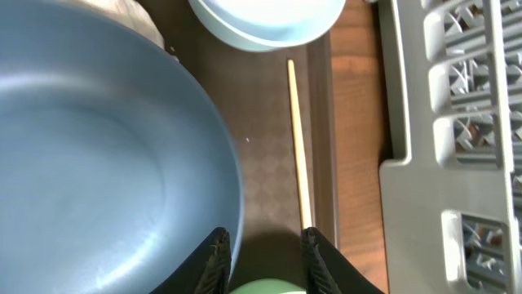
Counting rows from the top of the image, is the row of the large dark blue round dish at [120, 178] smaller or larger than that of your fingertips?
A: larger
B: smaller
B: smaller
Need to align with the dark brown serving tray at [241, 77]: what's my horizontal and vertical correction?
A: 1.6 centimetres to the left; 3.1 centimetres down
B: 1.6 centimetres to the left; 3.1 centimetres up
B: 1.6 centimetres to the left; 3.1 centimetres up
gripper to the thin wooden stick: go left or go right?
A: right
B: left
A: right
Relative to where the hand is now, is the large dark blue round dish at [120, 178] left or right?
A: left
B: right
A: left
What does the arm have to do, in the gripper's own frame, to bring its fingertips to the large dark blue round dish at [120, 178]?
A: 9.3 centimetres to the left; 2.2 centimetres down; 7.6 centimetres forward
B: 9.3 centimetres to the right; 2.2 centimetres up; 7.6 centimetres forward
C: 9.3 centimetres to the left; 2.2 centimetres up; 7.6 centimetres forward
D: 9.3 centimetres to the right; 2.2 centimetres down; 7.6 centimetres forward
A: 9.3 centimetres to the left; 2.2 centimetres down; 7.6 centimetres forward
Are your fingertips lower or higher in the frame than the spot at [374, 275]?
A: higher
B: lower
A: higher
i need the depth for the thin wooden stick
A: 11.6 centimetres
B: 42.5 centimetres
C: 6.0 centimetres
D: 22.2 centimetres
D: 22.2 centimetres
